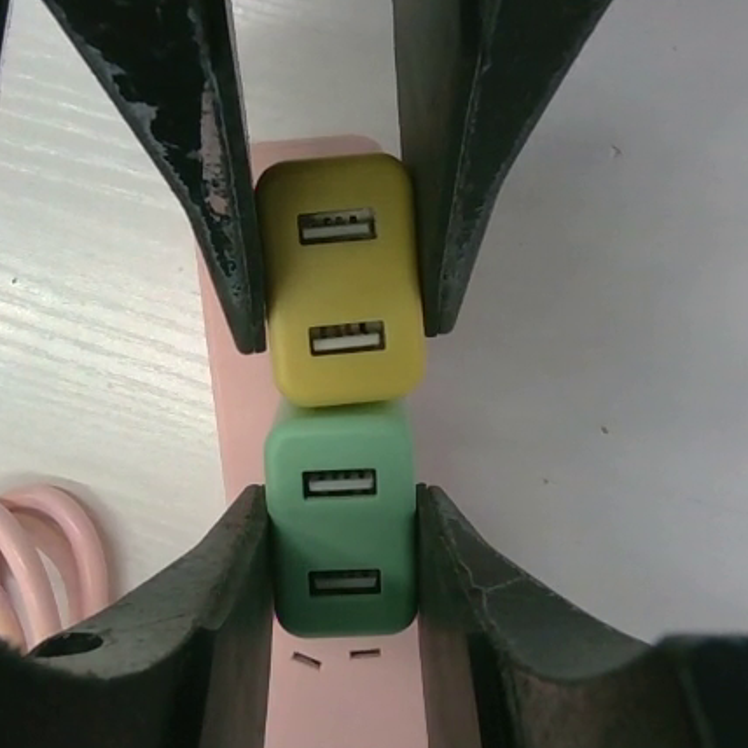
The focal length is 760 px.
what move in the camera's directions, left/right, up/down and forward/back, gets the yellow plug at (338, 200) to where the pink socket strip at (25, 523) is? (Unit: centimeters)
left 8.5; down 6.3; forward 8.2

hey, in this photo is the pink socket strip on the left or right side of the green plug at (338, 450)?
left

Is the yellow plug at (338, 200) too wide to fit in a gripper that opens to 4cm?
No

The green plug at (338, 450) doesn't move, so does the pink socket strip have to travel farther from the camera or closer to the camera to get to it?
closer

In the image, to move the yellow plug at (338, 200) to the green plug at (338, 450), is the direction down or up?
down

